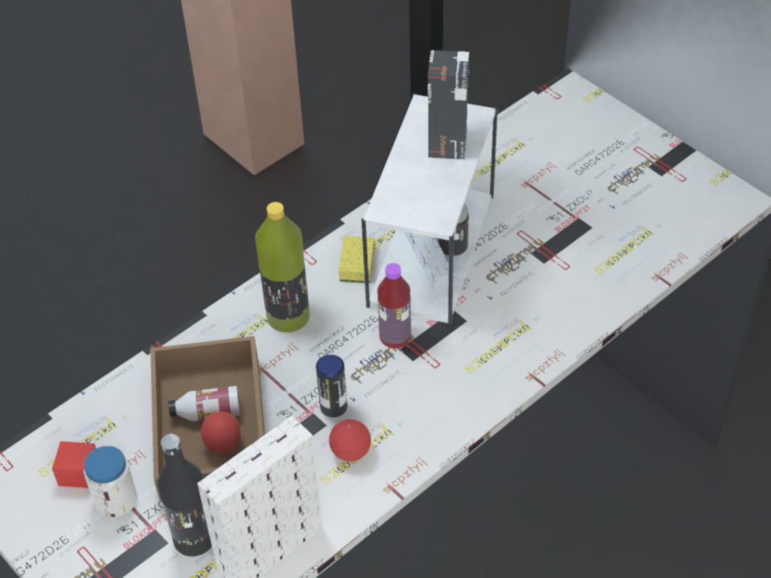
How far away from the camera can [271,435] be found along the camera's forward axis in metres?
2.264

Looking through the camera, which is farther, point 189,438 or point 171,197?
point 171,197

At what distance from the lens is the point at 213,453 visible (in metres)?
2.587

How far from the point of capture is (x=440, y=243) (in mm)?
2870

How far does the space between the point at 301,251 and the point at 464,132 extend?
386 millimetres

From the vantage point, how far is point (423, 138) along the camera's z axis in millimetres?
2761

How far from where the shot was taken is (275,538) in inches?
93.69

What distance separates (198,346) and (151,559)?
0.429 meters

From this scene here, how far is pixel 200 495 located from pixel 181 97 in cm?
251.1

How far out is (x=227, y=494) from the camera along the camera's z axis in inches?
86.34

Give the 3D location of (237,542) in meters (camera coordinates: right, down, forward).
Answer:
(-0.244, 0.417, 2.296)

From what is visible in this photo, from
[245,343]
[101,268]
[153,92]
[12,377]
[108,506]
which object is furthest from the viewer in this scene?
[153,92]

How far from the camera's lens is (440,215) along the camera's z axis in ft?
8.605

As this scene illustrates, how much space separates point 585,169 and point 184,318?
1.429 meters

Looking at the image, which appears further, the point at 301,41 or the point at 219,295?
the point at 301,41

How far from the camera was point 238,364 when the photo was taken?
272.2cm

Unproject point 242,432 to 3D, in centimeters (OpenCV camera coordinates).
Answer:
(-26.9, 26.9, 261.8)

